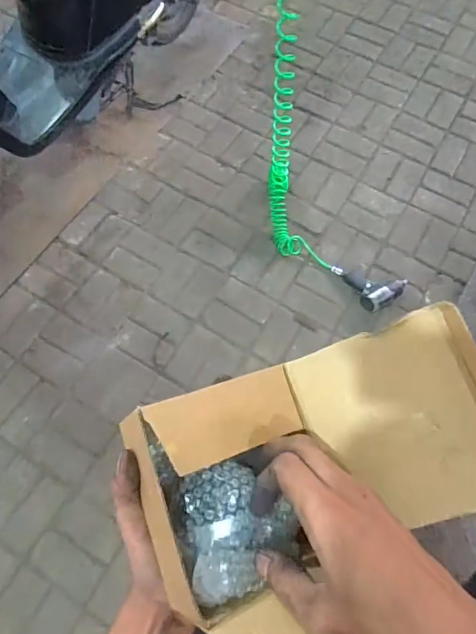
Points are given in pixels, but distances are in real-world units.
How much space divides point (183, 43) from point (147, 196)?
0.91 meters

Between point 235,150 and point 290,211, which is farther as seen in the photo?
point 235,150

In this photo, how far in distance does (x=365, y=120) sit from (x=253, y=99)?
0.50m

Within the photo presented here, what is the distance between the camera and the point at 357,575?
0.25 meters

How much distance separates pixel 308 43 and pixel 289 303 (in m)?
1.33

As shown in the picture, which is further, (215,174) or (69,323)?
(215,174)

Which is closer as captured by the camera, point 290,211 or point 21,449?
point 21,449

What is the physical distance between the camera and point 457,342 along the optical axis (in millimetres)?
315

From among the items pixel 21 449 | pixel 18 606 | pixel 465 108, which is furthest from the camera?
pixel 465 108

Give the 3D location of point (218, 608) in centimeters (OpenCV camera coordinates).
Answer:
(-1.2, 18.5, 29.5)

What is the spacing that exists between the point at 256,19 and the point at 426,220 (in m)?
1.34

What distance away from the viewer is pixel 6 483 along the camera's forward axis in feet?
4.56

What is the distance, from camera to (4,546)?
1.32 meters

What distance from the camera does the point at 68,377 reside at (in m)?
1.55

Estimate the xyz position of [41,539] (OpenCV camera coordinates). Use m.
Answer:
(-0.567, 0.640, 1.342)

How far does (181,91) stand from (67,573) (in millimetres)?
1893

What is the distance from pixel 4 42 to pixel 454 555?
2284mm

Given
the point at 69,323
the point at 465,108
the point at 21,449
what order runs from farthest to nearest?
the point at 465,108 → the point at 69,323 → the point at 21,449

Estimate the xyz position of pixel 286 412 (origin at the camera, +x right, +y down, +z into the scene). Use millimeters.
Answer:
(36, 72, 349)

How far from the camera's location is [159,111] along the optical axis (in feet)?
6.82

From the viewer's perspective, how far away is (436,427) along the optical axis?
1.054 feet

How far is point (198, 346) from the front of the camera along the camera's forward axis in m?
1.60

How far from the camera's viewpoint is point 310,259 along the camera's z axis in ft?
5.74
